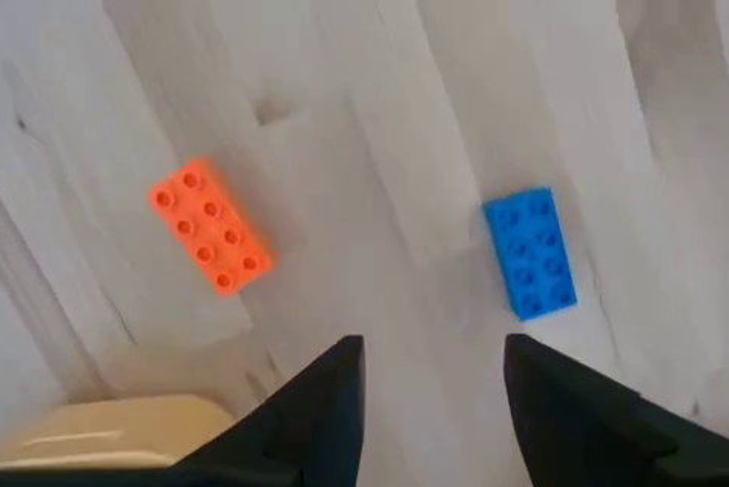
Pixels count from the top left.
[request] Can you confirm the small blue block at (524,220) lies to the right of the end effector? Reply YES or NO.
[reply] YES.
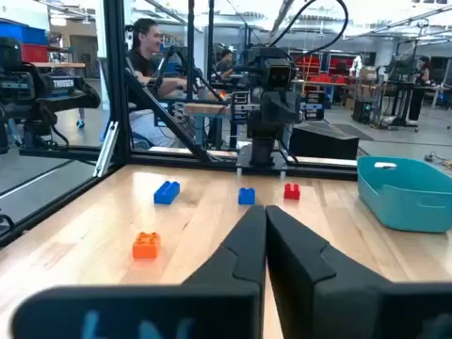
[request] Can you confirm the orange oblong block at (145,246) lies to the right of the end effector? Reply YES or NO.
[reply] NO.
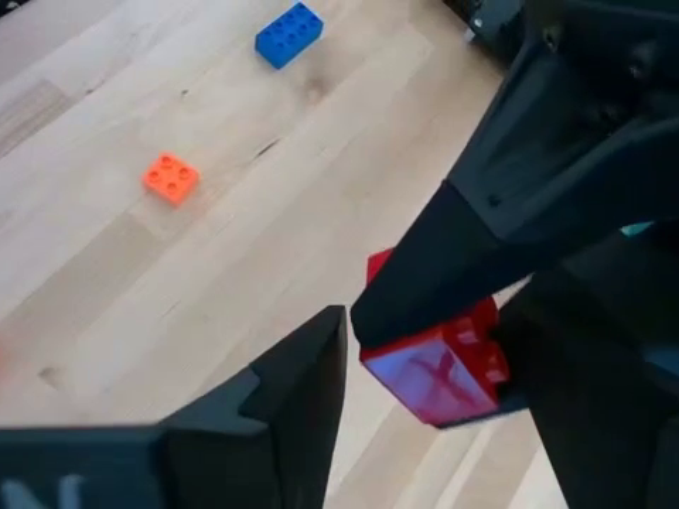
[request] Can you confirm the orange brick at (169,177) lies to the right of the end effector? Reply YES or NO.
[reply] NO.
